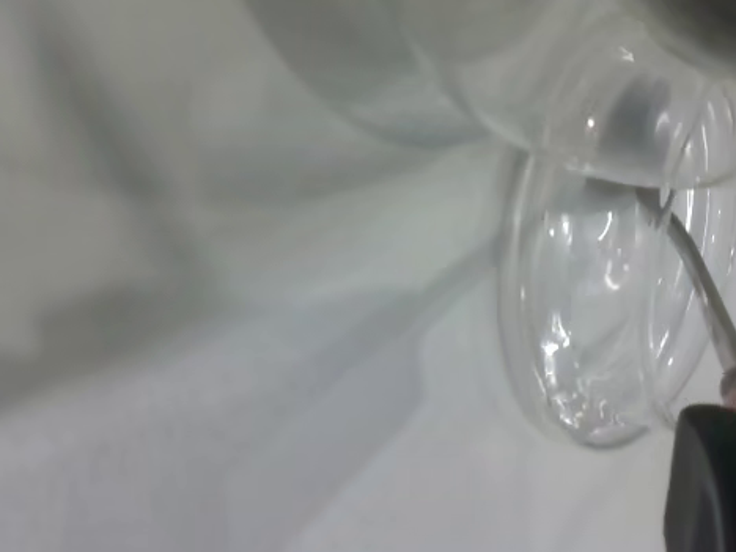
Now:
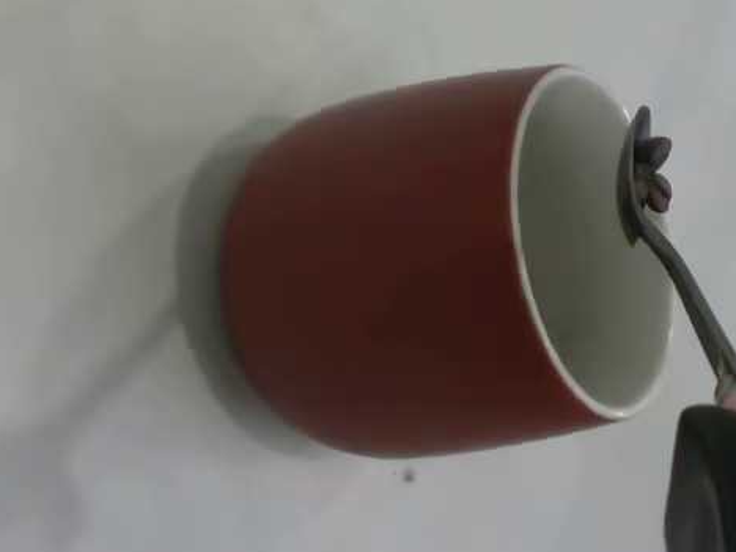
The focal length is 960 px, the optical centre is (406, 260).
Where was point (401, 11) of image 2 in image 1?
out of view
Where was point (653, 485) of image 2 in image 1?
out of view
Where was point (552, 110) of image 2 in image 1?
out of view
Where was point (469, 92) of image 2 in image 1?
out of view
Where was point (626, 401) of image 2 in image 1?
out of view
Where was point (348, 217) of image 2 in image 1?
out of view
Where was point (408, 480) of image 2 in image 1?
out of view
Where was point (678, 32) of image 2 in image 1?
out of view
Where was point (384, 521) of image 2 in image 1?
out of view
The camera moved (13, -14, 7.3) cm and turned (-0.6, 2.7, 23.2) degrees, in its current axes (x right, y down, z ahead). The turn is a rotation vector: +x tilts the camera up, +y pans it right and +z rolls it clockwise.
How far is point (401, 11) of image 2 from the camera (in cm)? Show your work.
Same point in image 1: out of view, so can't triangulate
Depth ≈ 31.7 cm
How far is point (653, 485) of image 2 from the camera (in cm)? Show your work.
Same point in image 1: out of view, so can't triangulate
Depth ≈ 41.4 cm
